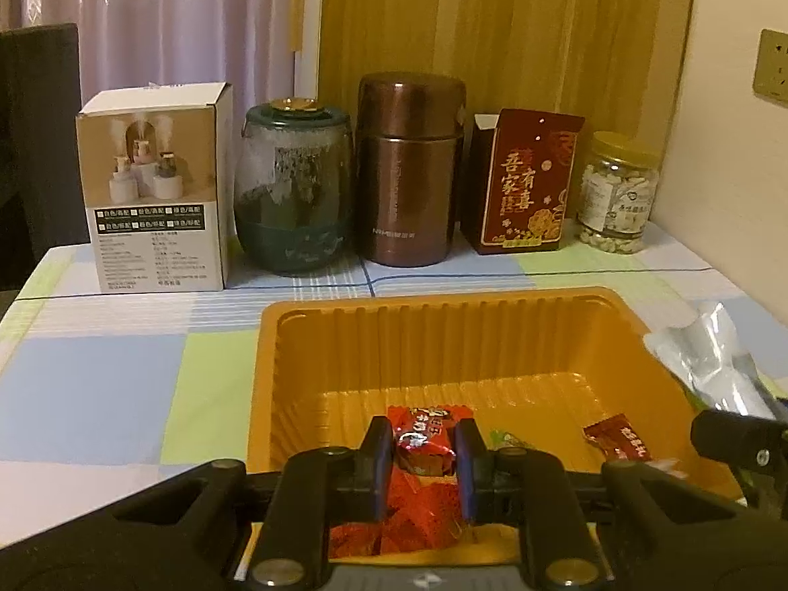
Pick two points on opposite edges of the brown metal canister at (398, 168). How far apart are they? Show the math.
Actual size ≈ 10.0 cm
Endpoints: (358, 166), (455, 172)
Apparent size = √((455 − 358)² + (172 − 166)²) = 97 px
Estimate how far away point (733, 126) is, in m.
0.544
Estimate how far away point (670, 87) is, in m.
0.620
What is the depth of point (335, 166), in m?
0.458
